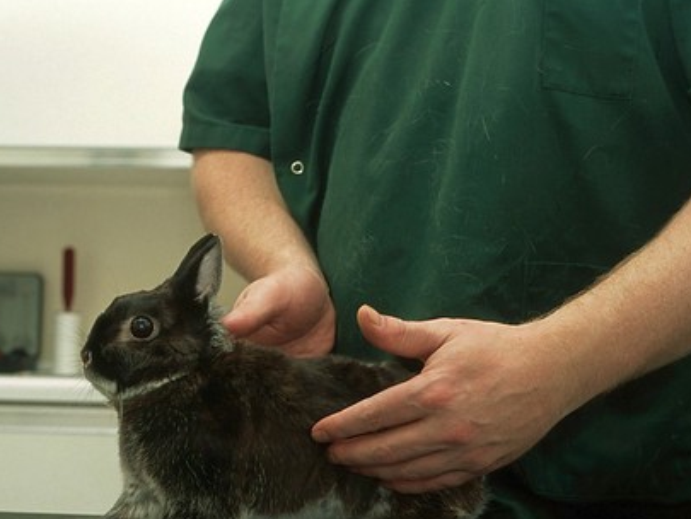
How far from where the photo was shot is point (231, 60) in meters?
1.27

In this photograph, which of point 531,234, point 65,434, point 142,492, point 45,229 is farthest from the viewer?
point 45,229

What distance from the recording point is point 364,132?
1095mm

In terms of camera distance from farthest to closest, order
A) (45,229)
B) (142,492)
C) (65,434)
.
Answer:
1. (45,229)
2. (65,434)
3. (142,492)

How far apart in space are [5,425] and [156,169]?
2.40 feet

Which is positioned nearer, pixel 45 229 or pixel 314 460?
pixel 314 460

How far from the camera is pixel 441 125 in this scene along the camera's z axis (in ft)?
3.46

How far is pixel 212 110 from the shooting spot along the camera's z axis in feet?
4.15

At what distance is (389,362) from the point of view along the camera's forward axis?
99 cm

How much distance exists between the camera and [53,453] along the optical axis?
2.02m

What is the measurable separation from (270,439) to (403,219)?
0.31 m

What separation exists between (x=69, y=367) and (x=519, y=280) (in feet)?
5.58

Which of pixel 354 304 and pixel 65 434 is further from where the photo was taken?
pixel 65 434

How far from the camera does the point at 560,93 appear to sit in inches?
39.7

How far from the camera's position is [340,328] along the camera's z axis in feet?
3.59

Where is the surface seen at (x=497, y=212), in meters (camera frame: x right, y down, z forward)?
(0.14, -0.04, 1.00)

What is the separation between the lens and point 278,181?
47.5 inches

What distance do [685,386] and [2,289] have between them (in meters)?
2.02

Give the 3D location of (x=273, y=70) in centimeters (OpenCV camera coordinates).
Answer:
(-8, -20, 119)

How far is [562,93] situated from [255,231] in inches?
14.2

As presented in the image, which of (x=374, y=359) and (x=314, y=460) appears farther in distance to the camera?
(x=374, y=359)

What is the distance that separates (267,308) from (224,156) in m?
0.32

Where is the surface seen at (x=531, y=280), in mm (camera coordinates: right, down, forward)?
(168, 20, 1004)
